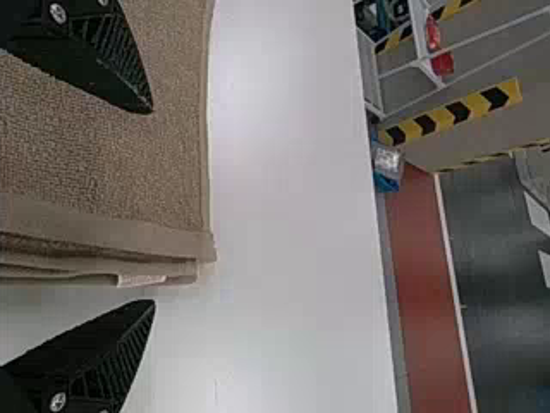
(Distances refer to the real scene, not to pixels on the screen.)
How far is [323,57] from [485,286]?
11.649ft

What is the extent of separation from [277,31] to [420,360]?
7.521 feet

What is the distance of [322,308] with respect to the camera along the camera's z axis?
0.331 meters

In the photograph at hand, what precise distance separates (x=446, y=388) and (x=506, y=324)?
161.2 cm

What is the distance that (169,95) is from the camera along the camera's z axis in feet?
0.849

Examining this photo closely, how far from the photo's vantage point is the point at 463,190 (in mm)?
3460

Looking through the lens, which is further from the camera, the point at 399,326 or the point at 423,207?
the point at 423,207

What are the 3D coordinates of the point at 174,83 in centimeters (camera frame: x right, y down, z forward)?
(-6.9, -8.6, 26.4)

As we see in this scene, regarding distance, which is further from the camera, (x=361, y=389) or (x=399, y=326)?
(x=399, y=326)

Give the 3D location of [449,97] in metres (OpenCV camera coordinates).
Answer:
(0.958, -0.600, 1.975)

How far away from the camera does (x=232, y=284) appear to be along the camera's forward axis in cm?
27.4

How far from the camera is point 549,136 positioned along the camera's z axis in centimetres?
218.9

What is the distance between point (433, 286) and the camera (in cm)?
253.1

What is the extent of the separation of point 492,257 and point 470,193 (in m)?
0.701

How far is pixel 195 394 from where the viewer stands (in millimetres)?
235

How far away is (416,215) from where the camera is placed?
257.5 cm

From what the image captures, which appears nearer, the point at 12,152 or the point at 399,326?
the point at 12,152

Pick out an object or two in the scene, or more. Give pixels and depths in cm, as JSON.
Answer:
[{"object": "towel", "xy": [86, 147], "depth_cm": 21.0}]
